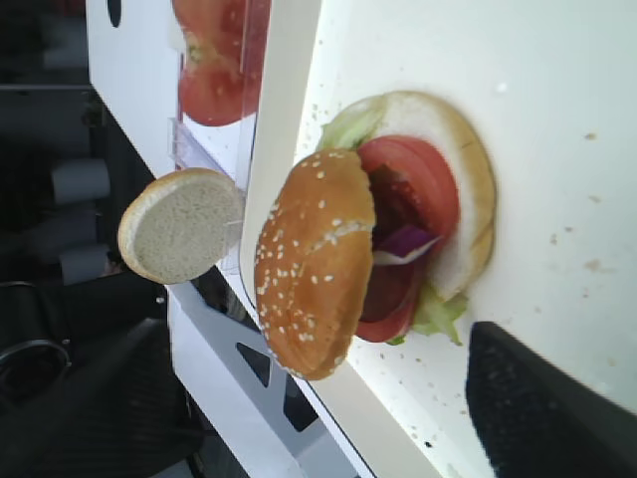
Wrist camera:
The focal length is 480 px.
far object the tomato slice @ x=414, y=191 vs the bun @ x=313, y=269	The tomato slice
